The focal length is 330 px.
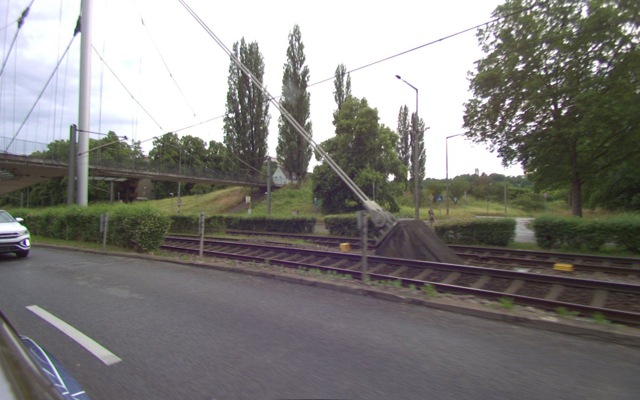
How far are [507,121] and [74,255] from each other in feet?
84.3

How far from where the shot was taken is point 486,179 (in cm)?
7938

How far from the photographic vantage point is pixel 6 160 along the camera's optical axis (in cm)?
2464

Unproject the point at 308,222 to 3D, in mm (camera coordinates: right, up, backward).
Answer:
(-388, -1425, -20537)

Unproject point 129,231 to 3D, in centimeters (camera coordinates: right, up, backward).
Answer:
(-649, -112, -1163)

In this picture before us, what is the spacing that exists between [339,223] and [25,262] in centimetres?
1332

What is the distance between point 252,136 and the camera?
6576 centimetres

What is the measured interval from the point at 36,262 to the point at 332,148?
128ft

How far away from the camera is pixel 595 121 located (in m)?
17.5

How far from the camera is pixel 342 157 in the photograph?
4185 cm

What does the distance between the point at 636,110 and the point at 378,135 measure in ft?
82.0

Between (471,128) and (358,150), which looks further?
(358,150)

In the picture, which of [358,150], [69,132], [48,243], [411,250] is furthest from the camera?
[358,150]

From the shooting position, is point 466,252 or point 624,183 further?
point 624,183

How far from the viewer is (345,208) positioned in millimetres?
43141

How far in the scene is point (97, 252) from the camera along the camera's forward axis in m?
10.8

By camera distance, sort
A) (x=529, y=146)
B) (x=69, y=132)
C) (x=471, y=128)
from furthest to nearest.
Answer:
(x=471, y=128) > (x=529, y=146) > (x=69, y=132)

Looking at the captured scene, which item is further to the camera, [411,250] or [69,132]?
[69,132]

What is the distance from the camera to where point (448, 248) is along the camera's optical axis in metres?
10.1

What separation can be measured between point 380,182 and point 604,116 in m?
20.9

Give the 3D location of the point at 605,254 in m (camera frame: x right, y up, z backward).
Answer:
(9.24, -1.72, -10.58)

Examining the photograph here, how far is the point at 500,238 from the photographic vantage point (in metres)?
12.9

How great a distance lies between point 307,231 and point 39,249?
1303 centimetres
